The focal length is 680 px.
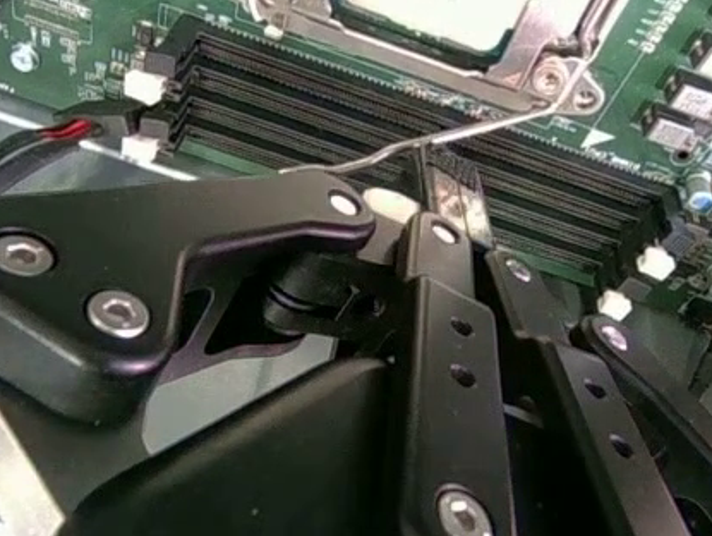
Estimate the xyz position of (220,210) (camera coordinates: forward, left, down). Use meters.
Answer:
(0.099, 0.020, -0.008)

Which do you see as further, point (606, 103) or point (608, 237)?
point (608, 237)

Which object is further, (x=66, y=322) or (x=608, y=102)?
(x=608, y=102)

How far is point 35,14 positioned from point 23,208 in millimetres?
124

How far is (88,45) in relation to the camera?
18.3 cm

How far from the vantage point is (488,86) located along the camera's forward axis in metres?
0.17

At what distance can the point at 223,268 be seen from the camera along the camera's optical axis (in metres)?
0.10

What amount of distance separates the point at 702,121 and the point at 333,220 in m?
0.11

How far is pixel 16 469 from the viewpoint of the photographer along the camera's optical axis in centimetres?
6.8

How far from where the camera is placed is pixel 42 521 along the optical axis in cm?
6.5

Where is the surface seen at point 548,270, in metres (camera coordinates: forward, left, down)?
(0.214, -0.061, 0.001)

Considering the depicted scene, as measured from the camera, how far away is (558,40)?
0.15 meters

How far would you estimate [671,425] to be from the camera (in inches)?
4.05

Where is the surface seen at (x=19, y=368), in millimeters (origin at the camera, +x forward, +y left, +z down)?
(71, 35, 10)

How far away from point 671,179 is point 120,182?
15.5cm

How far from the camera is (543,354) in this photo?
0.10 meters

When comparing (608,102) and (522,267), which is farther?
(608,102)

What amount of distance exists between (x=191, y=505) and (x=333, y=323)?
58 mm

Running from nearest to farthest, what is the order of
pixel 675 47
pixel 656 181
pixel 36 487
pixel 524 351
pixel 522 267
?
pixel 36 487
pixel 524 351
pixel 522 267
pixel 675 47
pixel 656 181

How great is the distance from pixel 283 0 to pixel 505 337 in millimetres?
97

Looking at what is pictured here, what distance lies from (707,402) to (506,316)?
126 mm

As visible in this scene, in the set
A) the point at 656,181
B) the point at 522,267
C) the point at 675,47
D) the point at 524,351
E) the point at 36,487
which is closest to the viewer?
the point at 36,487

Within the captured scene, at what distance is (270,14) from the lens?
0.16 m
